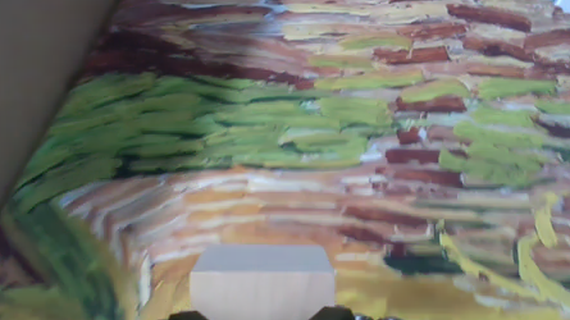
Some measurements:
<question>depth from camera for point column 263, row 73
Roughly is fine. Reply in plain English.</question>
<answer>Close to 374 mm.</answer>
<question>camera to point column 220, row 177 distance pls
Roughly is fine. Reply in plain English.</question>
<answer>381 mm.</answer>
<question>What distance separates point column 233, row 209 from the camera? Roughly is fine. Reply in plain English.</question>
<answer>I'd estimate 384 mm.</answer>
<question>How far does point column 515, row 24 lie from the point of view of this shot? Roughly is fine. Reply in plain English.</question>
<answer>376 mm from the camera.</answer>
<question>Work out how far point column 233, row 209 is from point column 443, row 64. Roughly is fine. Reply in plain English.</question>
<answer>~166 mm</answer>
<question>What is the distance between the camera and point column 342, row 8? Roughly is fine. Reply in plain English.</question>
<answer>Estimated at 371 mm.</answer>
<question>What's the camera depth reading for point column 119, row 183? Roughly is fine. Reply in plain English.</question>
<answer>379 mm or so.</answer>
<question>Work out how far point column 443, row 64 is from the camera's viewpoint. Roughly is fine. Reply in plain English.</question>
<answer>I'd estimate 377 mm.</answer>
